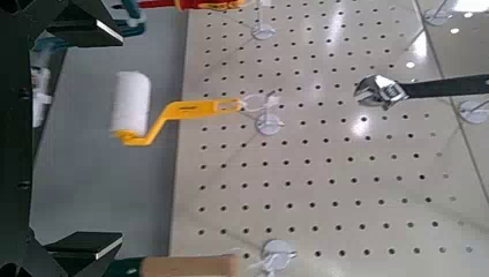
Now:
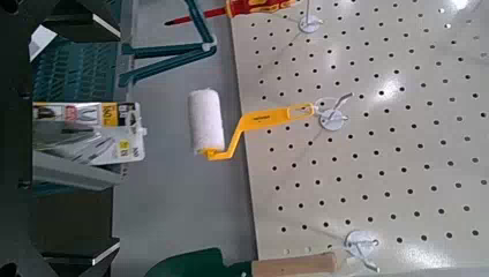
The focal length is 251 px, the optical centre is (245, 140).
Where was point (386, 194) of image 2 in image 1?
[312, 204]
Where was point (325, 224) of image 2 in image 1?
[245, 230]
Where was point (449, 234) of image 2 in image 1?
[366, 251]
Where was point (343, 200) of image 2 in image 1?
[267, 206]
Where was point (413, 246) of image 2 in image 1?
[330, 261]
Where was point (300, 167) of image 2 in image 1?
[229, 169]
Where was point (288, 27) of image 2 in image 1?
[242, 32]
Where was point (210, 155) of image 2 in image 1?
[126, 138]
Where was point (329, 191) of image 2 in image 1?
[255, 196]
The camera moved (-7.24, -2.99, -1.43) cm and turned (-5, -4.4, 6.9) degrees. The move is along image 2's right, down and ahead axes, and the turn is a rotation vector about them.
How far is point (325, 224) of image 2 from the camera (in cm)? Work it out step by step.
In image 1: (245, 230)
Lens distortion: small
With the camera's turn undone = (245, 230) rotated by (5, 4.4, -6.9) degrees = (273, 205)
Disparity in x = 273 − 325 = -52 px
Pixels from centre = 273 − 245 = 28 px
Depth = (focal length × move right − pixels from centre × move ahead) ÷ disparity = (251 × (-7.24) − 28 × (-1.43)) ÷ (-52) = (-1817.24 − (-40.04)) ÷ (-52) = -1777.2 ÷ (-52) = 34.2 cm
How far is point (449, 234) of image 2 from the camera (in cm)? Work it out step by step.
In image 1: (366, 251)
Lens distortion: small
With the camera's turn undone = (366, 251) rotated by (5, 4.4, -6.9) degrees = (398, 213)
Disparity in x = 398 − 449 = -51 px
Pixels from centre = 398 − 245 = 153 px
Depth = (focal length × move right − pixels from centre × move ahead) ÷ disparity = (251 × (-7.24) − 153 × (-1.43)) ÷ (-51) = (-1817.24 − (-218.79)) ÷ (-51) = -1598.45 ÷ (-51) = 31.3 cm
